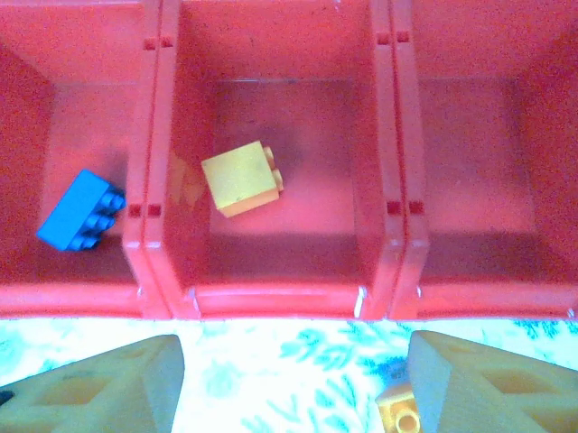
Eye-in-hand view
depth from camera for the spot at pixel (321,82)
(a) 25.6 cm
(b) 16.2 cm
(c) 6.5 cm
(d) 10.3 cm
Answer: a
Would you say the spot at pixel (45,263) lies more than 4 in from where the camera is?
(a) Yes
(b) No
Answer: a
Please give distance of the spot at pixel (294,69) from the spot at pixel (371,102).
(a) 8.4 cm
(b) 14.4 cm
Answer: a
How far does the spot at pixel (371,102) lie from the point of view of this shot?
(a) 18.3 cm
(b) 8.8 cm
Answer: a
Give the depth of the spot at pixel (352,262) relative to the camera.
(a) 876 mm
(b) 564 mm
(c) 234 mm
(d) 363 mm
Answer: c
